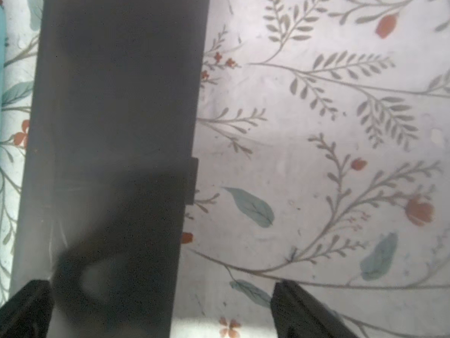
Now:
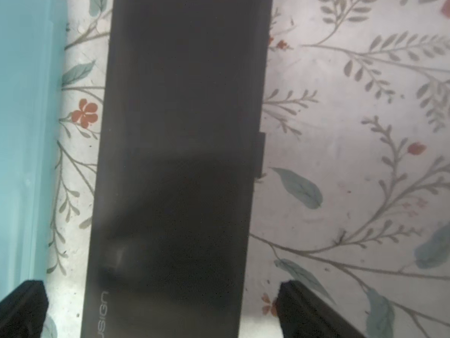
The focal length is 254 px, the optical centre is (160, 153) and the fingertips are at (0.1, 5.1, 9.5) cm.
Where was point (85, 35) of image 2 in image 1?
[26, 50]
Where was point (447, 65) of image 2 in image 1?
[382, 84]
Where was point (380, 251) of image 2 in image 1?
[329, 266]
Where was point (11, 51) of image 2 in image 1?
out of view
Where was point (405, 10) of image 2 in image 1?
[344, 30]
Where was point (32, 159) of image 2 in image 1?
out of view
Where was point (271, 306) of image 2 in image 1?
[228, 329]
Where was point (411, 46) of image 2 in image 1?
[350, 65]
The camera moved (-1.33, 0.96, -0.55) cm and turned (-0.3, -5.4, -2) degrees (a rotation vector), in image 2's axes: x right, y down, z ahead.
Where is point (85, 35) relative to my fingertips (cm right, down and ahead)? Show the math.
Match in image 1: (26, 50)
Lens distortion: small
Corrected for the turn = (26, 50) rotated by (0.3, 5.4, 2) degrees = (58, 49)
Disparity in x = 58 - 85 = -27 px
Pixels from centre = 58 - 160 = -102 px
Depth = (focal length * move right - pixels from centre * move ahead) / disparity = (254 * (-1.33) - (-102) * (-0.55)) / (-27) = (-337.82 - 56.1) / (-27) = -393.92 / (-27) = 14.6 cm
Right of the camera ≈ -4.3 cm
Down from the camera ≈ -6.4 cm
Offset = (right, down, depth) - fingertips = (-4.3, -6.4, 14.6) - (0.1, 5.1, 9.5) = (-4.4, -11.5, 5.1) cm
Between the fingers? no
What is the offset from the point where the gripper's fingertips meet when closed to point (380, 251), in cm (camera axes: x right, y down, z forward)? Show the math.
Match in image 1: (329, 266)
Lens distortion: small
Corrected for the turn = (329, 266) rotated by (0.3, 5.4, 2) degrees = (361, 279)
Disparity in y = 279 - 251 = 28 px
Pixels from centre = 279 - 153 = 126 px
Depth = (focal length * move down - pixels from centre * move ahead) / disparity = (254 * 0.96 - 126 * (-0.55)) / 28 = (243.84 - (-69.3)) / 28 = 313.14 / 28 = 11.2 cm
Right of the camera ≈ 9.7 cm
Down from the camera ≈ 4.0 cm
Offset = (right, down, depth) - fingertips = (9.7, 4.0, 11.2) - (0.1, 5.1, 9.5) = (9.6, -1.1, 1.7) cm
Between the fingers? no
